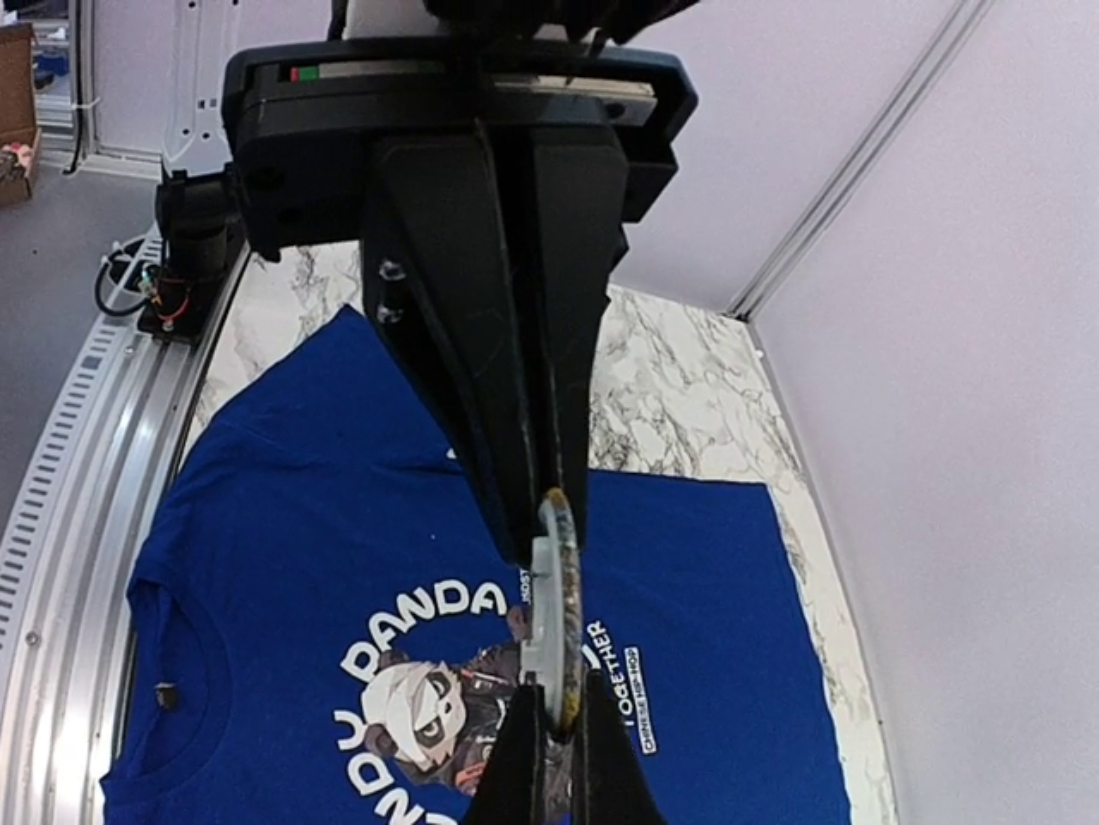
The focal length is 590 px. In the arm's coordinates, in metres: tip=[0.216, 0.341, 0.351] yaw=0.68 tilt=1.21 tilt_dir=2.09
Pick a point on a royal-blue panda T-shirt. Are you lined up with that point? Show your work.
Royal-blue panda T-shirt: at (330, 614)
Going straight down, the gripper lands at: (347, 793)
Error right in the image ≈ -0.026 m
Error up in the image ≈ 0.129 m
Image right, in the arm's axes = (cos(yaw), sin(yaw)) = (cos(0.68), sin(0.68)) = (0.778, 0.629)
Image up, in the arm's axes = (-sin(yaw), cos(yaw)) = (-0.629, 0.778)
Move = error right × image right + error up × image up = -0.026 × (0.778, 0.629) + 0.129 × (-0.629, 0.778) = (-0.101, 0.084) m
New position = tip + move = (0.216, 0.341) + (-0.101, 0.084) = (0.115, 0.425) m
Distance to move = √((-0.101)² + 0.084²) = 0.131 m
Lined up (within 0.02 m)? 0.131 ≥ 0.02, so no
